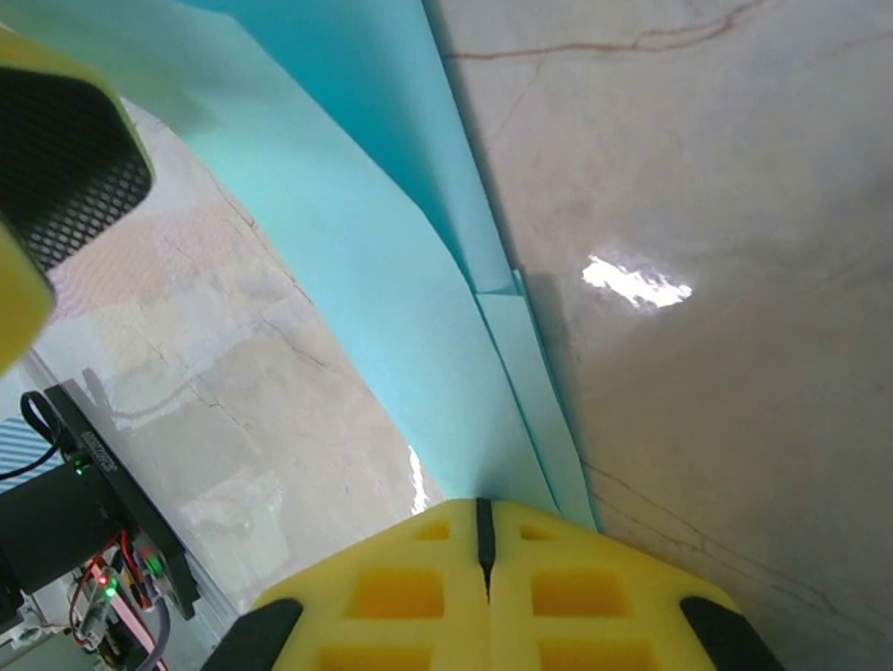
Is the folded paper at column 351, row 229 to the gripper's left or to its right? Measured against the claw, the folded paper at column 351, row 229 lies left.
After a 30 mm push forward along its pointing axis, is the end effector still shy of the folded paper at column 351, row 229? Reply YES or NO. NO
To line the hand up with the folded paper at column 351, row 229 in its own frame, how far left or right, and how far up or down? To center the folded paper at column 351, row 229 on the tool axis, the gripper moves 20 mm left and 45 mm up.
